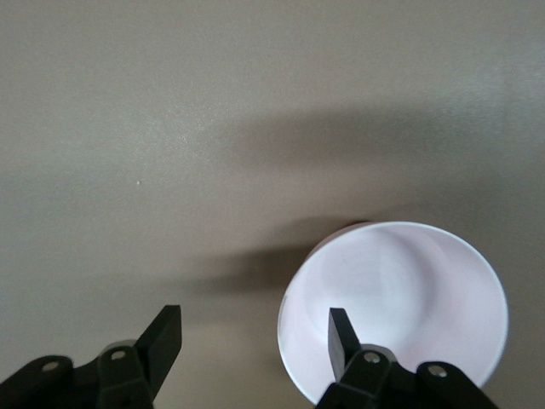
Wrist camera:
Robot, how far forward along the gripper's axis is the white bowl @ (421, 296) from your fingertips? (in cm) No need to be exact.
4 centimetres

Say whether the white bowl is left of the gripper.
no

